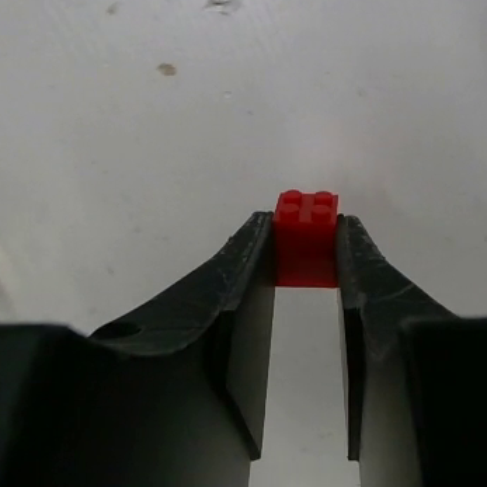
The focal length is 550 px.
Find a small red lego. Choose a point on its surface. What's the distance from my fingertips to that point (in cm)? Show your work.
Where the fingertips would meet: at (303, 226), depth: about 14.9 cm
Small red lego: at (303, 215), depth: about 13.8 cm
Forward = object depth - fingertip depth = 13.8 - 14.9 = -1.1 cm
Right of the fingertips: about 0.0 cm
Down from the fingertips: about -0.4 cm
Distance = sqrt(forward^2 + right^2 + down^2) = sqrt((-1.1)^2 + 0.0^2 + (-0.4)^2) = 1.2 cm
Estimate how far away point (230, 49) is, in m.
0.17
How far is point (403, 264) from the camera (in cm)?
18.9
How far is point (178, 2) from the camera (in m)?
0.17
